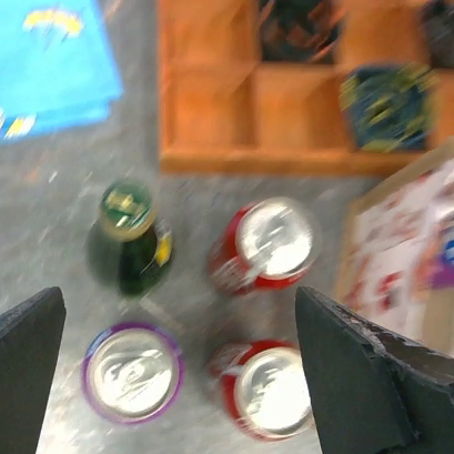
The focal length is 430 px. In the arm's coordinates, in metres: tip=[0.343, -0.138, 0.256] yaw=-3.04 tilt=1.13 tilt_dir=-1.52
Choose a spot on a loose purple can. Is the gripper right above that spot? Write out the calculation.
Loose purple can: at (131, 371)
Going straight down, the gripper lands at: (152, 331)
Error right in the picture: about -0.016 m
Error up in the picture: about -0.030 m
Picture right, in the arm's axes = (cos(yaw), sin(yaw)) = (cos(-3.04), sin(-3.04)) = (-0.995, -0.101)
Picture up, in the arm's axes = (-sin(yaw), cos(yaw)) = (0.101, -0.995)
Move = error right * picture right + error up * picture up = -0.016 * (-0.995, -0.101) + (-0.030) * (0.101, -0.995) = (0.013, 0.031) m
New position = tip + move = (0.343, -0.138) + (0.013, 0.031) = (0.356, -0.107) m
Distance to move = sqrt(0.013^2 + 0.031^2) = 0.034 m
Lined up (within 0.02 m)? 0.034 >= 0.02, so no
